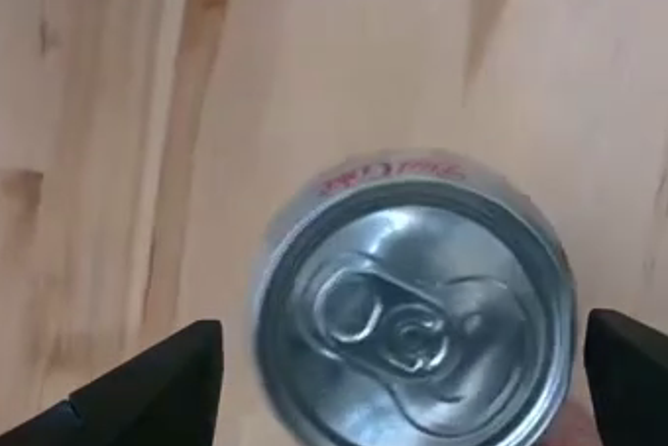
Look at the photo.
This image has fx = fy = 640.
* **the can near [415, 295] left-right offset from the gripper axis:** Right by 0.5 cm
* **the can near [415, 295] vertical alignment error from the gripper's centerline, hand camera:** Up by 0.8 cm
